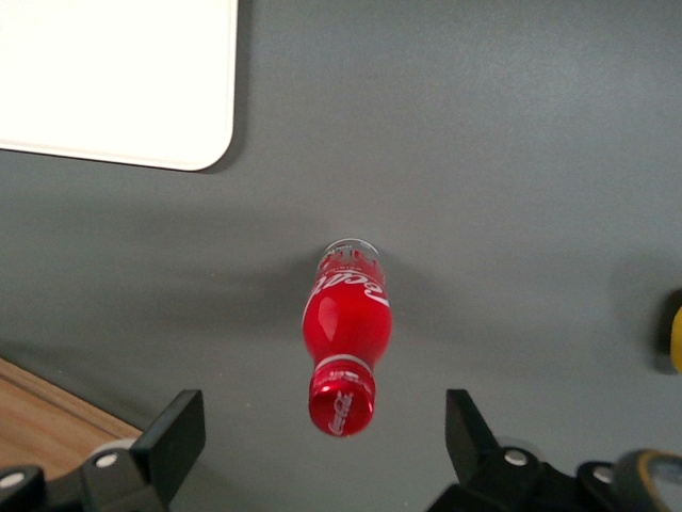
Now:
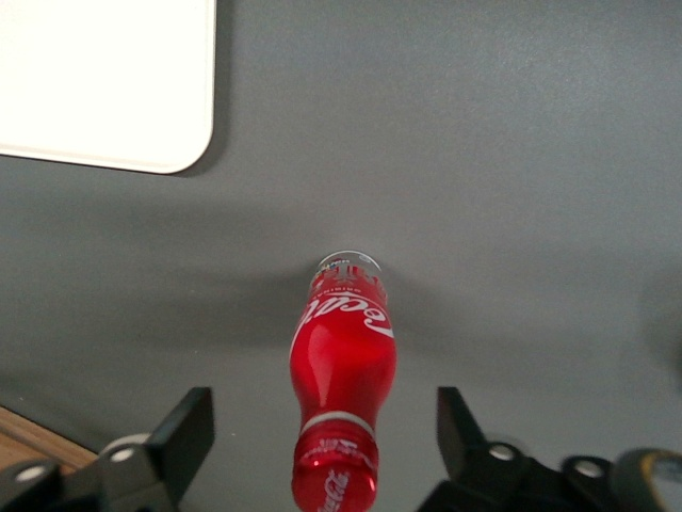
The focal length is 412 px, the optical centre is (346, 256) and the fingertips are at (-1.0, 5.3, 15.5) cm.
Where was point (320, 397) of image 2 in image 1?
[329, 346]
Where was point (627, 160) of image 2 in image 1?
[595, 158]
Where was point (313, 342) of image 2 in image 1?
[322, 308]
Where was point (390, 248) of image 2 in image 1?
[388, 236]
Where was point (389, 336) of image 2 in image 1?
[385, 305]
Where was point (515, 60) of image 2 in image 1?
[495, 71]
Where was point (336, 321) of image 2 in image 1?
[340, 291]
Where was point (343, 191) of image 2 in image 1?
[346, 186]
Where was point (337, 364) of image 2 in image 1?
[341, 322]
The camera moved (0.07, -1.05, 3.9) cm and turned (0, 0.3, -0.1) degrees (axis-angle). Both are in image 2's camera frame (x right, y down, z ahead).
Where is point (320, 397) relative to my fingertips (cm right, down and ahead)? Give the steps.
Match in image 1: (329, 346)
Lens distortion: small
Without the rotation = (329, 346) rotated by (0, -0.3, 0.1) degrees = (327, 346)
Parallax in y = 346 - 397 = -51 px
Pixels from centre = 346 - 256 = 90 px
Depth = (focal length × move down - pixels from centre × move ahead) / parallax = (412 × (-1.05) - 90 × 3.9) / (-51) = (-432.6 - 351) / (-51) = -783.6 / (-51) = 15.4 cm
Right of the camera = (x - centre x) × depth / focal length = (320 - 346) × 15.4 / 412 = -1.0 cm
Down from the camera = (y - centre y) × depth / focal length = (397 - 256) × 15.4 / 412 = 5.3 cm
Offset = (right, down, depth) - fingertips = (-1.0, 5.3, 15.4) - (-1.0, 5.3, 15.5) = (0.0, 0.0, -0.1) cm
If I closed now, would that point be between the fingertips? yes
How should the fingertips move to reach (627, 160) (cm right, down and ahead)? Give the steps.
Match in image 1: (595, 158)
Lens distortion: small
Without the rotation = (595, 158) rotated by (0, -0.3, 0.1) degrees = (592, 159)
Parallax in x = 592 - 627 = -35 px
Pixels from centre = 592 - 346 = 246 px
Depth = (focal length × move right - pixels from centre × move ahead) / parallax = (412 × 0.07 - 246 × 3.9) / (-35) = (28.84 - 959.4) / (-35) = -930.56 / (-35) = 26.6 cm
Right of the camera ≈ 18.4 cm
Down from the camera ≈ -6.3 cm
Offset = (right, down, depth) - fingertips = (18.4, -6.3, 26.6) - (-1.0, 5.3, 15.5) = (19.4, -11.6, 11.1) cm
If I closed now, would that point be between the fingertips? no
